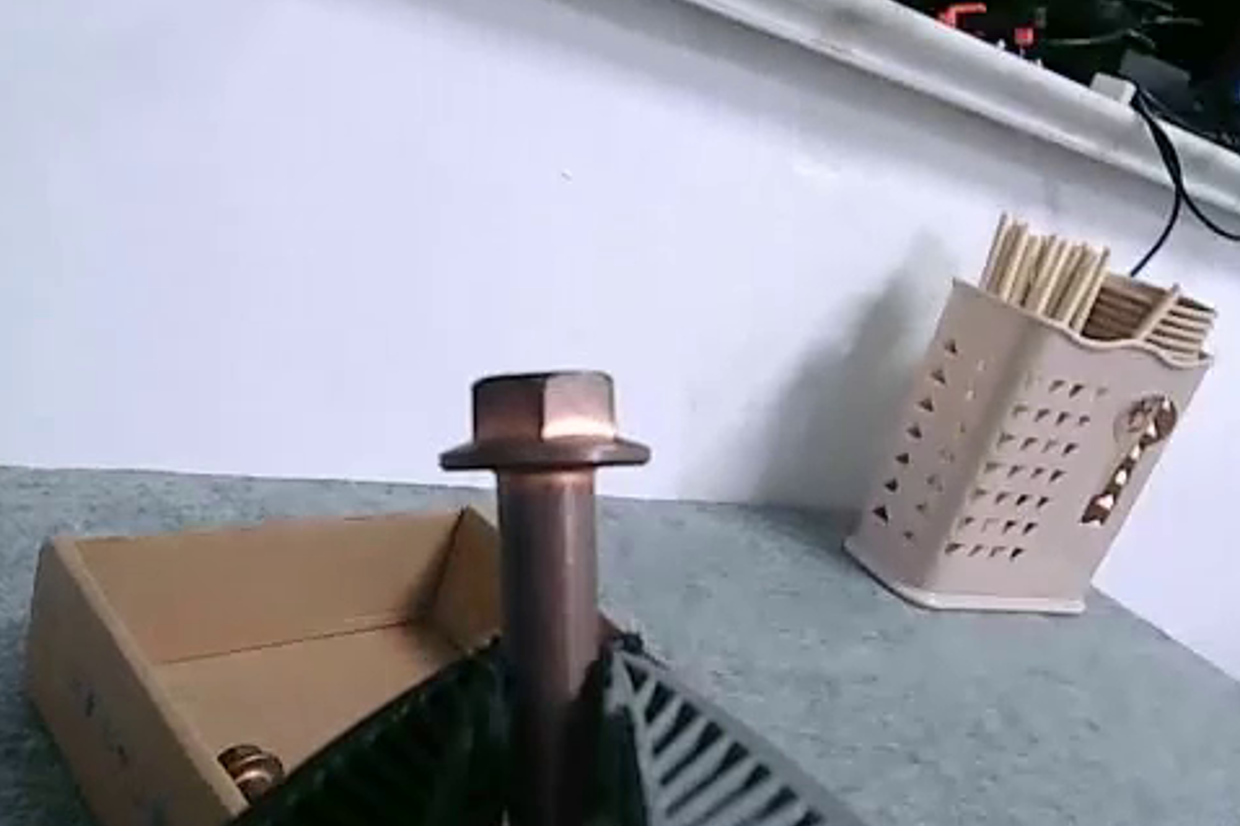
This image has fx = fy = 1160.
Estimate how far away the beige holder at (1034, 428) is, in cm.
61.8
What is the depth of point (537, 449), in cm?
11.7
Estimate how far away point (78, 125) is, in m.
0.42
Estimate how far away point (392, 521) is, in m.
0.41
